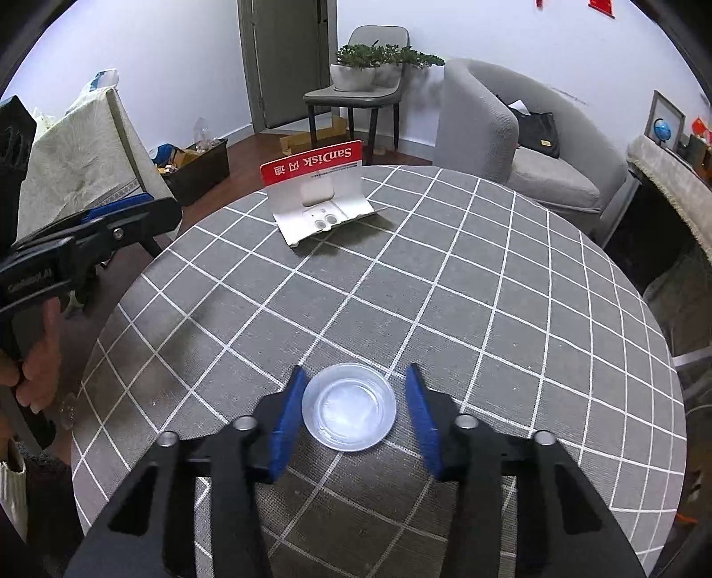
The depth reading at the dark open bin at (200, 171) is 1.187 m.
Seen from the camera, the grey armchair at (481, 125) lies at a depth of 0.584 m.
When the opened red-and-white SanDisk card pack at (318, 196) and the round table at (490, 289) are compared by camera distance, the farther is the opened red-and-white SanDisk card pack.
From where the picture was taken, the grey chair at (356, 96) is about 0.954 m away.
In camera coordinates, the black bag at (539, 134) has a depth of 0.805 m.
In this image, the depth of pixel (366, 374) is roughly 0.123 m.
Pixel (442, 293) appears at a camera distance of 0.161 m.
